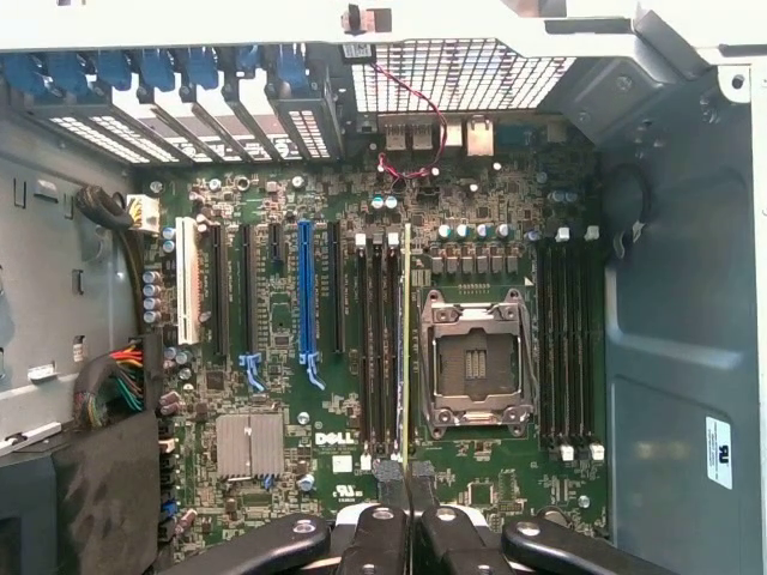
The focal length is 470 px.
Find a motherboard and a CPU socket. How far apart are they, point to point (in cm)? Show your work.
Motherboard: pixel (355, 320), depth ≈ 32.9 cm
CPU socket: pixel (477, 377), depth ≈ 32.7 cm
Offset in the image plane ≈ 9.4 cm
Depth offset = 32.9 - 32.7 = 0.2 cm
Straight-line distance = √(offset in the image plane² + depth offset²) = √(9.4² + 0.2²) = 9.4 cm
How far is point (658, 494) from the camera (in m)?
0.268
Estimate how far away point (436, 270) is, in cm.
32.6
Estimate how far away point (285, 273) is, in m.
0.330
